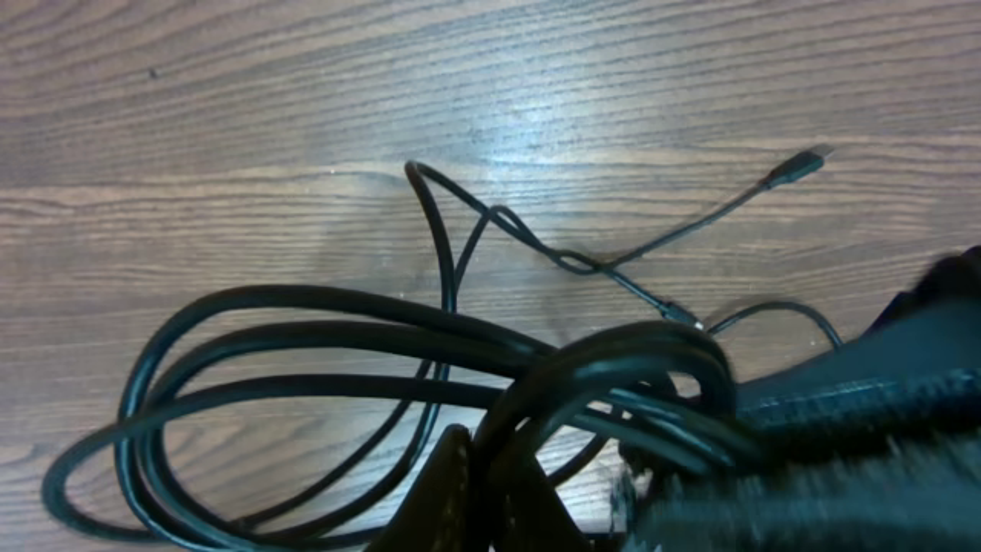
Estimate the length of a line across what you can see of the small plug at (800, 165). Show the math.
Physical size ≈ 5.4 cm
Edge pixels: (761, 185), (832, 149)
Size in pixels = √((832 − 761)² + (185 − 149)²) = 80 px
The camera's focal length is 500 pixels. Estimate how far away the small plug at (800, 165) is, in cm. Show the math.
Distance from the camera = focal length × physical size / size in pixels = 500 × 5.4 / 80 = 33.8 cm
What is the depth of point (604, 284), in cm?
33.0
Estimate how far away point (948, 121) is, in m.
0.330
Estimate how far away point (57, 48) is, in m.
0.285
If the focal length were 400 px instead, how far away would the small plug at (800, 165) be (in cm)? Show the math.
Distance from the camera = focal length × physical size / size in pixels = 400 × 5.4 / 80 = 27.0 cm
